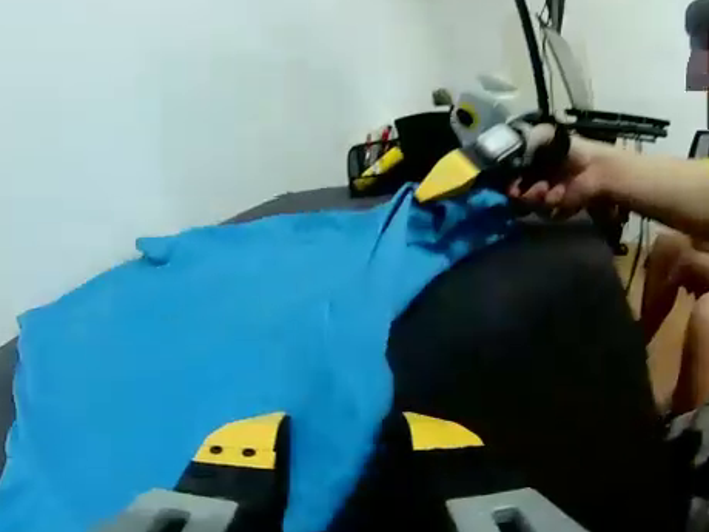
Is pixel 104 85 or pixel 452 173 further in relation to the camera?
pixel 104 85

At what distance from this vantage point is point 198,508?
49 mm

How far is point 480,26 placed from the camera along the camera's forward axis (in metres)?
1.710

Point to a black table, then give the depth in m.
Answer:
[534, 349], 0.154 m

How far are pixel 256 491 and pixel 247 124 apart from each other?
81.4 centimetres

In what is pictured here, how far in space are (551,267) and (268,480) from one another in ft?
0.801

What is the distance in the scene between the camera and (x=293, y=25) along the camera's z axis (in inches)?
32.17

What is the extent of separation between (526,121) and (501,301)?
0.539ft

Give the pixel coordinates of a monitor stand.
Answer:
(526, 19)

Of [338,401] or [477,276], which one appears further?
[477,276]

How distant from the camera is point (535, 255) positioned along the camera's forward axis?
0.820ft

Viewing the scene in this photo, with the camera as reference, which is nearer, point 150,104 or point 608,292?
point 608,292

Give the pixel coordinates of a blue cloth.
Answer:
(225, 333)

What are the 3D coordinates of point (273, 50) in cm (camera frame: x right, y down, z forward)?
(-22.3, -61.9, 76.5)

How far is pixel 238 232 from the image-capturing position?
1.532 ft

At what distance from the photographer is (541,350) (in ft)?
0.497

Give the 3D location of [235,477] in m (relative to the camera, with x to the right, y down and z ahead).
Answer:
(-0.030, 0.053, 0.066)

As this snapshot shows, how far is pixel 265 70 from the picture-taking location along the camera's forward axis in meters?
0.751

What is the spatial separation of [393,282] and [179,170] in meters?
0.567

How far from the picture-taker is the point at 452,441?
0.084 m
